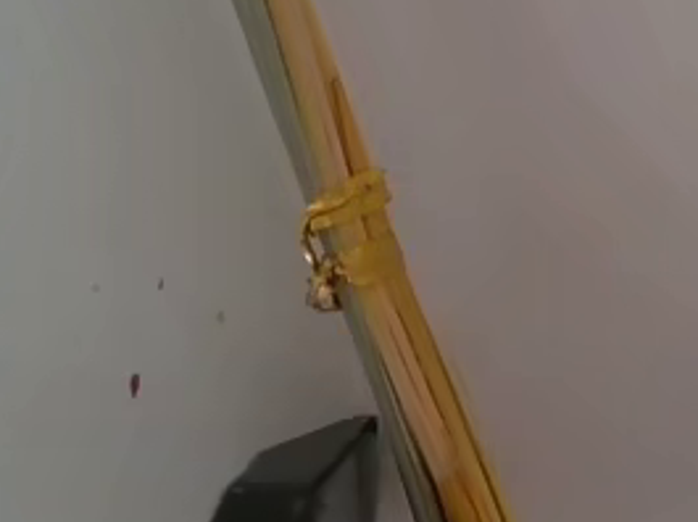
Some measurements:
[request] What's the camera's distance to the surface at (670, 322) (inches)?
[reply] 4.6 in.
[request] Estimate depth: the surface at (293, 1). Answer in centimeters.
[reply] 10.8 cm.
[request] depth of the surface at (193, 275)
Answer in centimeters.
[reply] 11.5 cm.
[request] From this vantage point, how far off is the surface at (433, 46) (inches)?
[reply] 4.7 in.
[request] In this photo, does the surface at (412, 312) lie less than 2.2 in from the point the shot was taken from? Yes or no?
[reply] No.
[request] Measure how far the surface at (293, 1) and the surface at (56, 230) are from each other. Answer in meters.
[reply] 0.036 m.
